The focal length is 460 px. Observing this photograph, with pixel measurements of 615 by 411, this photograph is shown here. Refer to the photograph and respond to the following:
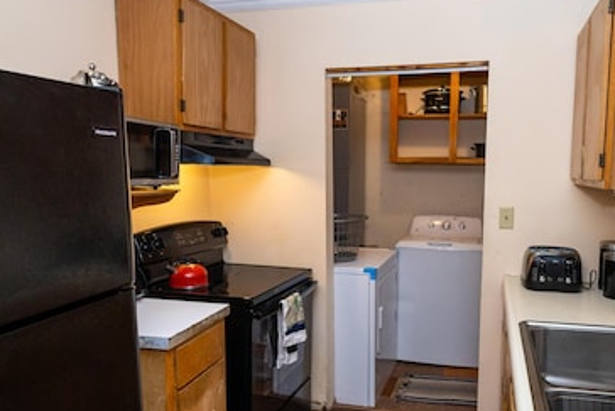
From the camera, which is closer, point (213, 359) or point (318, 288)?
point (213, 359)

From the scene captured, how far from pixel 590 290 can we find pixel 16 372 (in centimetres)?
228

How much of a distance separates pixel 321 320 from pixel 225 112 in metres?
1.31

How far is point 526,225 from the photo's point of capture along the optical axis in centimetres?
233

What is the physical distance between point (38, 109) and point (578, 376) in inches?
71.8

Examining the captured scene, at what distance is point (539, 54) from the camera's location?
225 cm

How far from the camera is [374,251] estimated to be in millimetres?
3404

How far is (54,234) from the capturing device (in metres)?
1.12

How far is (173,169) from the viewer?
1.95 metres

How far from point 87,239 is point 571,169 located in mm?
2132

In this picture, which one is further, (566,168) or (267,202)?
(267,202)

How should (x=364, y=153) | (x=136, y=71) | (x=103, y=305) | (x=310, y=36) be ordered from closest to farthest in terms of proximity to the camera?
(x=103, y=305), (x=136, y=71), (x=310, y=36), (x=364, y=153)

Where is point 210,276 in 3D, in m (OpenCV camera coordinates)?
(-0.50, 0.39, 2.55)

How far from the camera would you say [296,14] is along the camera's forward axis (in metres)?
2.71

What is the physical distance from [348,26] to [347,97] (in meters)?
1.22

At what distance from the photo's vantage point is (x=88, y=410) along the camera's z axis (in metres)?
1.21

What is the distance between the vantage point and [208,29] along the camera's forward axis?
236 cm

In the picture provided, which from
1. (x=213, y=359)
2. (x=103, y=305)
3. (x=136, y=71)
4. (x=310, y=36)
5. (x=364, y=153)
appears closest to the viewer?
(x=103, y=305)

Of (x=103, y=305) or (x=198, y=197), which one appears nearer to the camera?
(x=103, y=305)

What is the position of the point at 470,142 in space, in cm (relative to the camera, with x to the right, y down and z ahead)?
(144, -55, 388)

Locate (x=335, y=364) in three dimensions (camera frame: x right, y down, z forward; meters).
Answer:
(0.19, 1.01, 2.88)

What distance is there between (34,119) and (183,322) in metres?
0.94

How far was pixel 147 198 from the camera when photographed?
2.21 m
